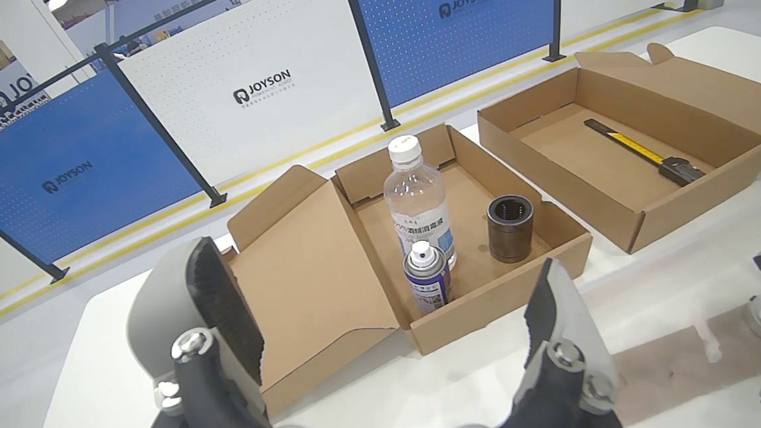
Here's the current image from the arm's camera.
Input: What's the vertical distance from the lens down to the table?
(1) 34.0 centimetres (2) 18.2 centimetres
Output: (1)
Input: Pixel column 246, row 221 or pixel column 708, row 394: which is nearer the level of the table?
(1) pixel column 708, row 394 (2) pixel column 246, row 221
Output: (1)
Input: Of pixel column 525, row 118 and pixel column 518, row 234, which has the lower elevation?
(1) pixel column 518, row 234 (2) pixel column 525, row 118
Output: (2)
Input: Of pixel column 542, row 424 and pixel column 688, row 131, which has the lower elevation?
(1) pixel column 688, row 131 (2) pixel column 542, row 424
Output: (1)
